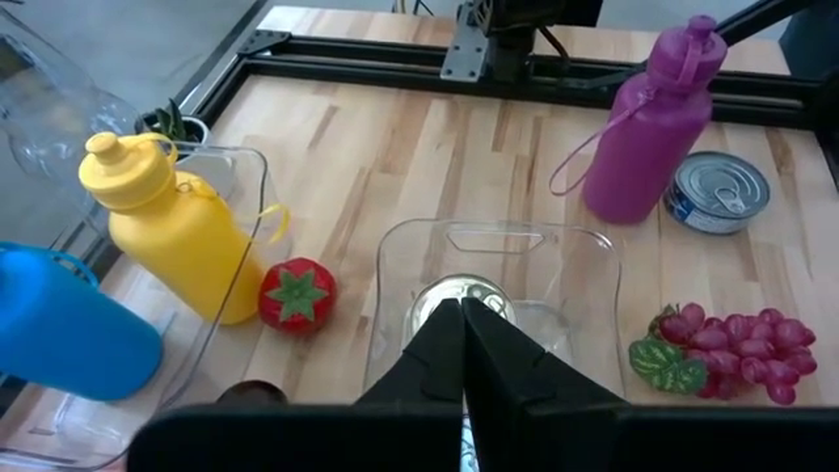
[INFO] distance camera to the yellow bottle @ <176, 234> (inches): 11.2
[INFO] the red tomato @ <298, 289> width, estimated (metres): 0.059
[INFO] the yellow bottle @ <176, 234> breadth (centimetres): 6.8
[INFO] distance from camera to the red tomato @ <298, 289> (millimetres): 345
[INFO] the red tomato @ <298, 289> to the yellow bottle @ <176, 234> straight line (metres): 0.099
